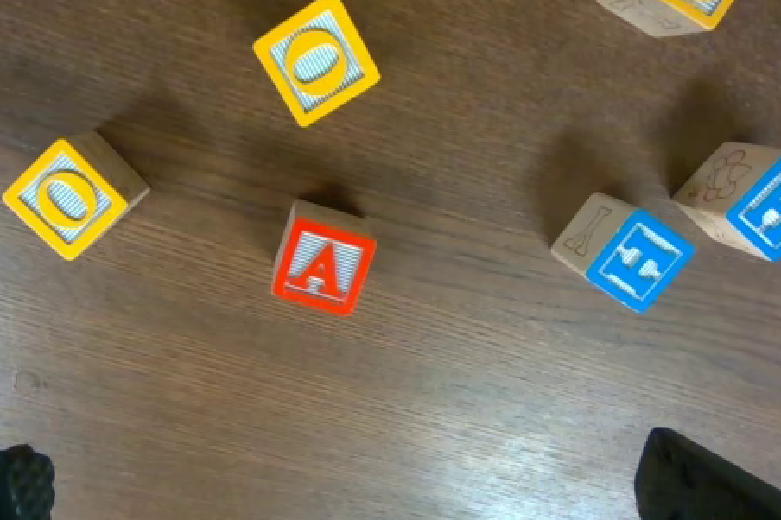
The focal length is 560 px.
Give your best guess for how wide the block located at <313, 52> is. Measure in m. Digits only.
0.030
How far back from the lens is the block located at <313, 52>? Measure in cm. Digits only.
17.3
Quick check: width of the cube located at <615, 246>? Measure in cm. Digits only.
4.1
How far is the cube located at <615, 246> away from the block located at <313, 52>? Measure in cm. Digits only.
12.4
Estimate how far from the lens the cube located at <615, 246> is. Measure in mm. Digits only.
198
